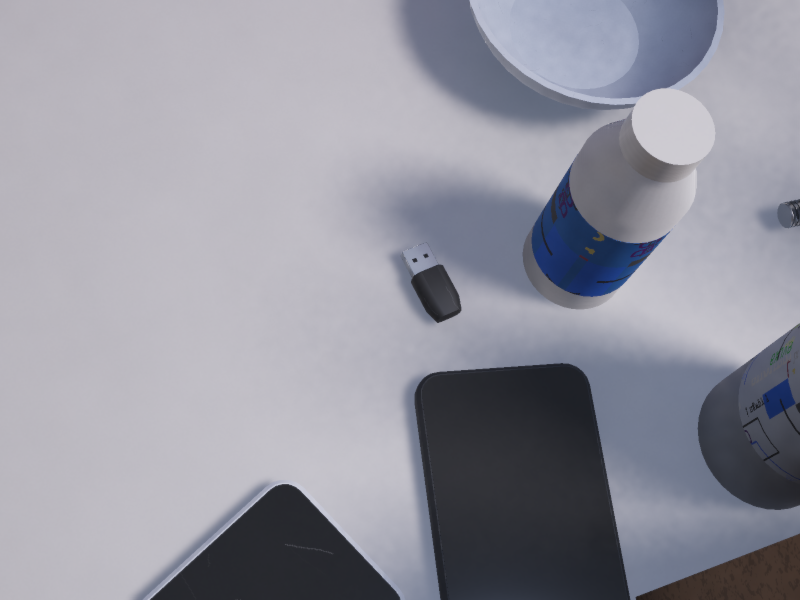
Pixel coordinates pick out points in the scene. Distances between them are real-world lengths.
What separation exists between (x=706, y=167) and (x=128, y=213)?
0.260m

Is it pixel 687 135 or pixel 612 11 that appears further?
pixel 612 11

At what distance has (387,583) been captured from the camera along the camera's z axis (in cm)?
43.4

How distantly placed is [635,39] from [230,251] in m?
0.219

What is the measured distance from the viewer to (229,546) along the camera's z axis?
429 millimetres

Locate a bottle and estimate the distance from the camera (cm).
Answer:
(619,200), 41.7 cm

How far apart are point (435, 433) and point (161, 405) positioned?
107mm

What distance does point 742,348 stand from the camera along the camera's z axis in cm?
50.3

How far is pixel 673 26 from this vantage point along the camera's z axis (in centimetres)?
54.3

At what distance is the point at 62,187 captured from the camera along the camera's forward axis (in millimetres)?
480

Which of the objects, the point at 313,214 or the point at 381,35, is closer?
the point at 313,214

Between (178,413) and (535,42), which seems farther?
(535,42)

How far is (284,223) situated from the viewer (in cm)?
49.0

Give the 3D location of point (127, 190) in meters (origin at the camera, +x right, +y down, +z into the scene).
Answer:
(-0.113, -0.046, 0.484)

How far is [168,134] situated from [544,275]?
170 millimetres

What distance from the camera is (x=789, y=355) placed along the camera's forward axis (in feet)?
1.353

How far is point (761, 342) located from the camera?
1.659 feet

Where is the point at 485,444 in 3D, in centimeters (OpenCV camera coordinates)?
(3.4, 5.7, 46.0)
